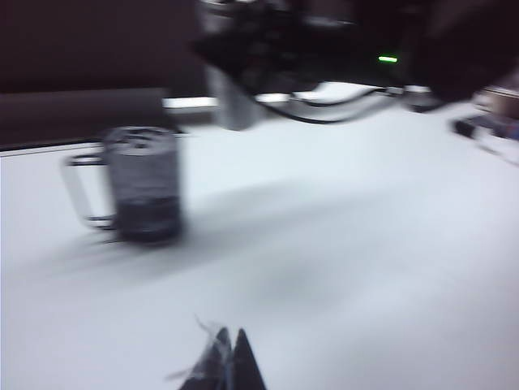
Which way is the cup near (144, 183) from the fingertips, left or right, and how far (inches)?
4.1 left

Tell me how far the end effector's fingertips are from the can near (233, 101). Use inches. Just the number.
13.4

Estimate how much forward motion is left before the fingertips come level with the cup near (144, 183). Use inches. Just the number.
9.3

